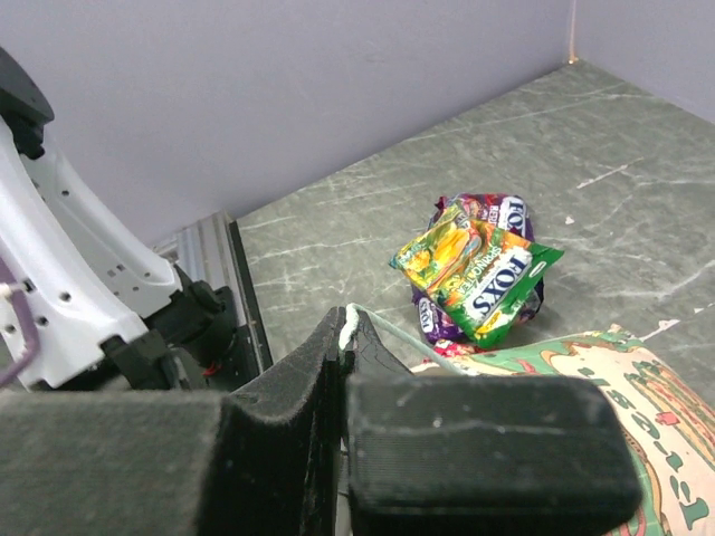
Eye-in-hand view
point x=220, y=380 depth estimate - 55.7 cm.
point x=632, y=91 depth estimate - 71.4 cm.
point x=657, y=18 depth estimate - 64.2 cm.
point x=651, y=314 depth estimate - 47.2 cm.
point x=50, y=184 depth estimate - 34.9 cm.
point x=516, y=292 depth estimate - 46.9 cm.
